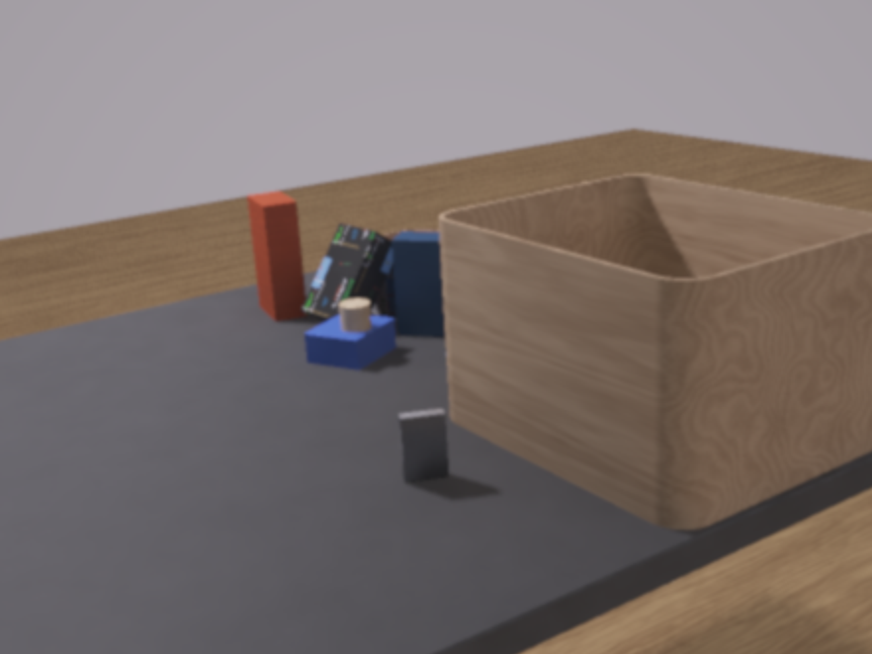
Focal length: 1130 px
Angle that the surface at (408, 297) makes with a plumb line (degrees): 0°
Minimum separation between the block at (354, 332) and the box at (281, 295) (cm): 11 cm
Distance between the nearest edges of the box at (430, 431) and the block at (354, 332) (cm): 27 cm
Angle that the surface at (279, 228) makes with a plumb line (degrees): 0°
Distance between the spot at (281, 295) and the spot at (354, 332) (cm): 19 cm
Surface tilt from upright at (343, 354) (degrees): 0°
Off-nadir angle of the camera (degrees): 72°
